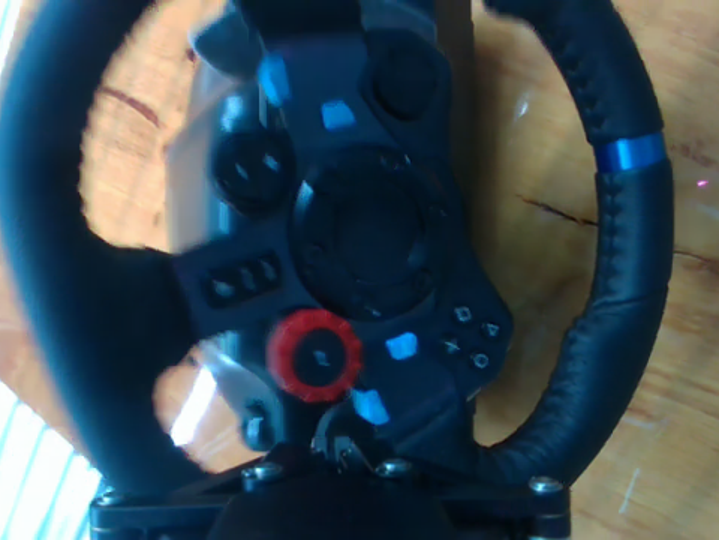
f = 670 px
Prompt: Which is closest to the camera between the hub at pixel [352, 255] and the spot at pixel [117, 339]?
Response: spot at pixel [117, 339]

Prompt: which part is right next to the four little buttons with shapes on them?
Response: a small blue-looking button is next to them on the hub.

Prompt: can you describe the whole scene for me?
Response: a black racing-style game steering wheel with stitched grips fills most of the view, with a blue band on its rim and a red-ringed dial among its buttons. it's over a light brown wooden surface with some dark grain marks. the black gripper shows at the bottom edge, and there's a bright striped area in the lower left corner.

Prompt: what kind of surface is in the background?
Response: a light brown wooden surface

